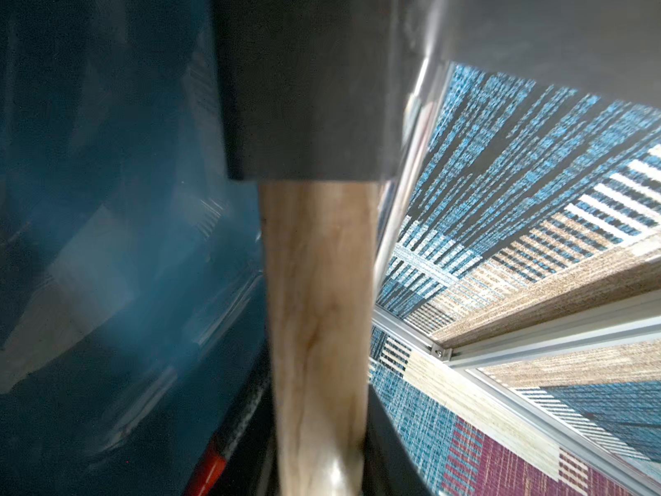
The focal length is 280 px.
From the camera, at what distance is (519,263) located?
0.369 metres

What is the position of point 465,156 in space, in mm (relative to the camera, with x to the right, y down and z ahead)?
(144, -92, 297)

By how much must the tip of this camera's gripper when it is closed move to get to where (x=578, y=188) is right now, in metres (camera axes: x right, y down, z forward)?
(0.237, -0.101, 0.170)

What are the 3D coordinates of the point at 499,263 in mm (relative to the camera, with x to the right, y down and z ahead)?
(230, 19, 384)

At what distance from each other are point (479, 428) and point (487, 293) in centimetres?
34.1

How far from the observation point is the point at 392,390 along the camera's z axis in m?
0.610

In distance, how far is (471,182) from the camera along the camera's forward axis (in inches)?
12.47

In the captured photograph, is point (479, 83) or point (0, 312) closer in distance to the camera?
point (0, 312)

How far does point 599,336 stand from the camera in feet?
1.068

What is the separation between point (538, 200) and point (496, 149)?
72 mm

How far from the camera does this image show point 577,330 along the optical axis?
343 millimetres

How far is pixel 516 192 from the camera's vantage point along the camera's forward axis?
0.300 meters

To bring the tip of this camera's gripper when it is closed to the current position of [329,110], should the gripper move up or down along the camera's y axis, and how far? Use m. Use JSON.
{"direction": "up", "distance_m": 0.069}

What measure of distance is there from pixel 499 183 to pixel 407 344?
17.45 inches

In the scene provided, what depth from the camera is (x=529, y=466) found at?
0.588m

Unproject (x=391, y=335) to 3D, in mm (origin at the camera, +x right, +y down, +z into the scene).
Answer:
(142, 191, 655)

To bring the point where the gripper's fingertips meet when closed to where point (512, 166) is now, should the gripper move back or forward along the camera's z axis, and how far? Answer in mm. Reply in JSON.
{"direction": "forward", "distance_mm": 185}

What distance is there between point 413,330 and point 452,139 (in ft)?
1.521

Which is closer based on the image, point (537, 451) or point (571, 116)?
point (571, 116)

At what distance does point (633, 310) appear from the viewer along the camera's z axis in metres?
0.295

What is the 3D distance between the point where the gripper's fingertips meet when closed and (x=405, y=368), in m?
0.597

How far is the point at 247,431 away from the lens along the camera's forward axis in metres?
0.076

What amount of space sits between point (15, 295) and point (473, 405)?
0.740m

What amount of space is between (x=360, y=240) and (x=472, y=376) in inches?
27.59

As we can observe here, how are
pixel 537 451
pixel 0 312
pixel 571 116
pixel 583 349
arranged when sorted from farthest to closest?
pixel 537 451, pixel 583 349, pixel 571 116, pixel 0 312

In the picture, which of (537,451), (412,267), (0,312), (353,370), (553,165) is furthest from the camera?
(537,451)
